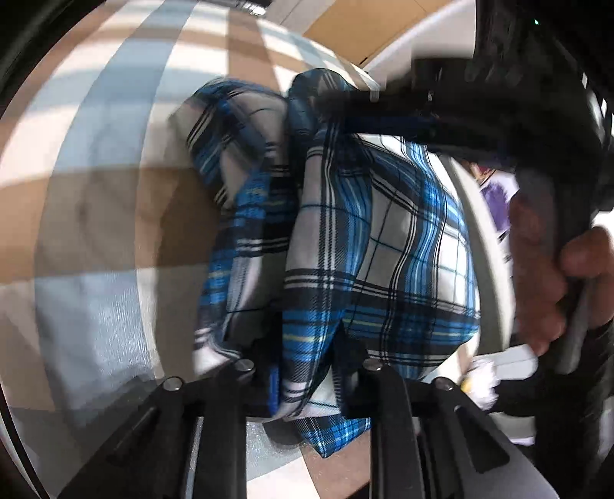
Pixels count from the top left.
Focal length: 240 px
Q1. Say the depth of the spot at pixel [254, 379].
1. 25.6 centimeters
2. 13.8 centimeters
3. 4.0 centimeters
4. 7.4 centimeters
A1. 4.

Q2. I need to know which of the spot at pixel [336, 164] and the spot at pixel [260, 399] is farther from the camera.
1. the spot at pixel [260, 399]
2. the spot at pixel [336, 164]
A2. 2.

Q3. Between the spot at pixel [342, 407] and the spot at pixel [156, 326], which is nearer the lens?
1. the spot at pixel [156, 326]
2. the spot at pixel [342, 407]
A3. 2.

Q4. The spot at pixel [135, 318] — depth?
1. 27.2 centimeters
2. 15.6 centimeters
3. 9.0 centimeters
4. 5.2 centimeters
A4. 3.

